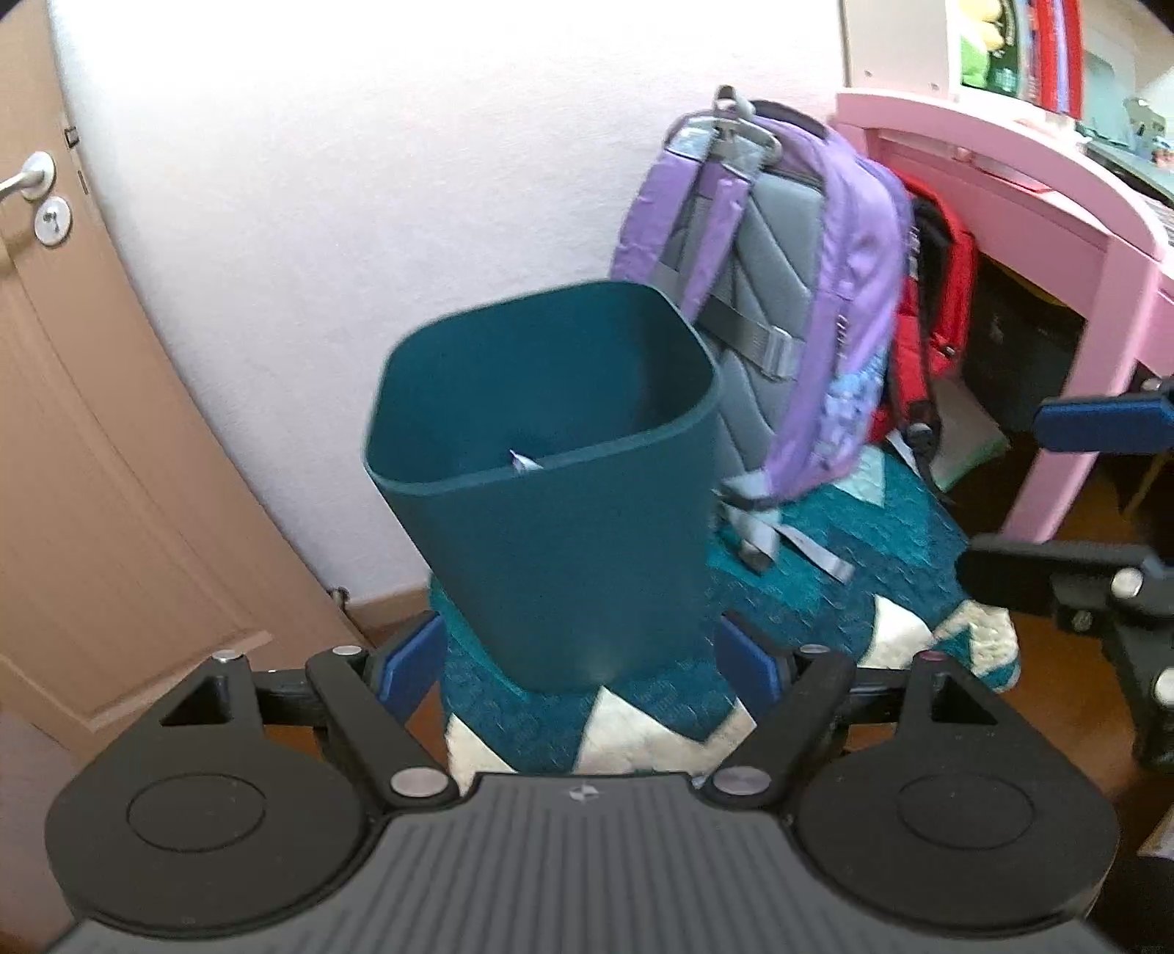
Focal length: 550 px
> In the image, should the backpack at (776, 236) move up or down to reach the dark teal bin at (572, 568)?
A. down
B. up
A
> is the dark teal bin at (572, 568) narrow enough for a gripper opening of 16 in?
A. Yes
B. No
A
> From the camera's view, to reach the dark teal bin at (572, 568), which way must the backpack at (776, 236) travel horizontally?
A. right
B. left
B
